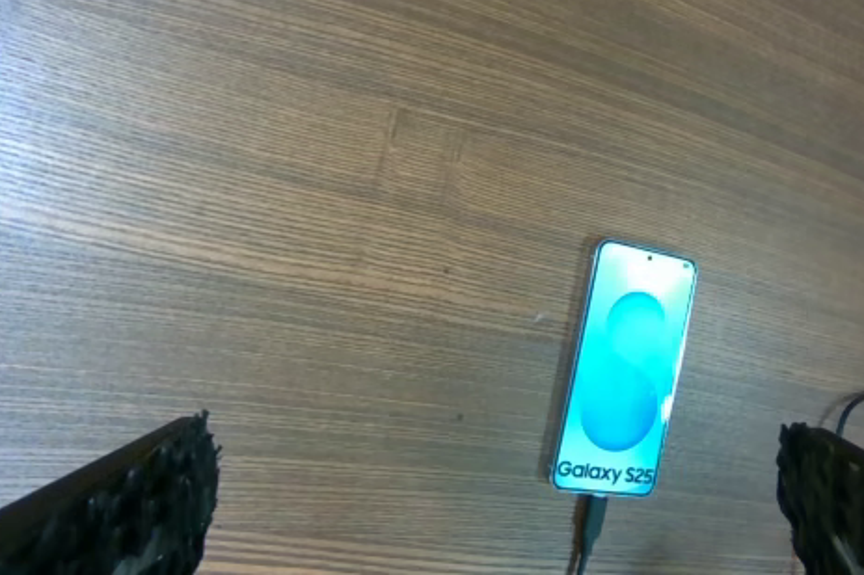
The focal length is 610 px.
Q: Does aligning the hand with the phone at column 643, row 278 involve moving right? Format: JSON
A: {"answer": true}
Q: how far do the fingers have to go forward to get to the phone at column 643, row 278
In cm, please. Format: JSON
A: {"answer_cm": 24.1}
